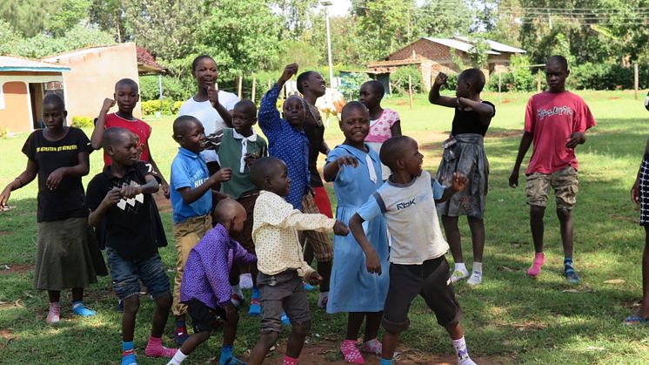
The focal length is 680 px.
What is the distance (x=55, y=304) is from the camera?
5.43m

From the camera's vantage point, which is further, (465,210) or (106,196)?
(465,210)

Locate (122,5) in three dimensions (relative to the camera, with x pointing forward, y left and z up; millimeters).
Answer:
(76438, 22870, 19968)

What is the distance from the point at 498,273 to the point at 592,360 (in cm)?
208

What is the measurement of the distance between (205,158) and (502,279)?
2.82m

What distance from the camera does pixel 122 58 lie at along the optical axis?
37438 mm

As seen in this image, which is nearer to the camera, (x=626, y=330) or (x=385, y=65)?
(x=626, y=330)

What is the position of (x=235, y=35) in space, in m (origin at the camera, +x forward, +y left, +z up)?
(42.66, 5.63, 9.28)

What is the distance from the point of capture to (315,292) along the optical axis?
5.98 meters

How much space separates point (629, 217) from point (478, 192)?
3.36 meters

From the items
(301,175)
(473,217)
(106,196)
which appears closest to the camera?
(106,196)

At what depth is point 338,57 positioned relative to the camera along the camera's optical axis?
7744 cm

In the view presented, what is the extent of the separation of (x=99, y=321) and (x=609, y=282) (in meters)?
4.22

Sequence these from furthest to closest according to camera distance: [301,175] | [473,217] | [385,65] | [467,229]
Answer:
[385,65]
[467,229]
[473,217]
[301,175]

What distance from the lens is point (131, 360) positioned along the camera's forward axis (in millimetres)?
4344

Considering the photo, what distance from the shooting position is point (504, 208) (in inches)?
360

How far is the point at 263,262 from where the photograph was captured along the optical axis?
399 centimetres

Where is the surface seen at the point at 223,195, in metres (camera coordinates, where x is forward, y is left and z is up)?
(5.00, 0.75, -0.10)

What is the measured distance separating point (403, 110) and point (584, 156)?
21.3 meters

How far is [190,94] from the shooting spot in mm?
45500

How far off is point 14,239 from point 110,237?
466 cm

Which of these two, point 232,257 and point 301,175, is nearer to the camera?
point 232,257

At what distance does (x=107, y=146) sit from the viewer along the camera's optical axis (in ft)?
14.4
